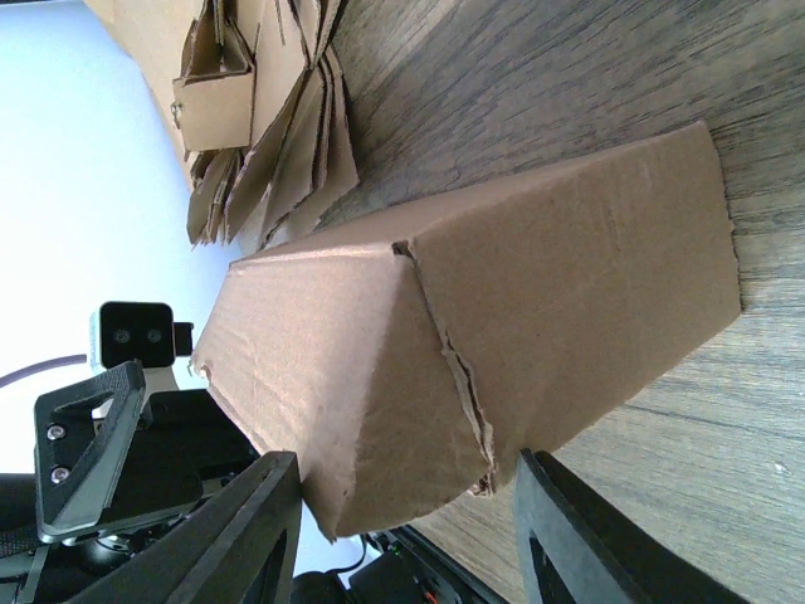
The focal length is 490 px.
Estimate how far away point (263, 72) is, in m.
0.327
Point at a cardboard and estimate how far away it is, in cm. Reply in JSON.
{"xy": [420, 340], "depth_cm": 8.5}
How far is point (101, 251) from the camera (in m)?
0.646
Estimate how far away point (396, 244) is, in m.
0.085
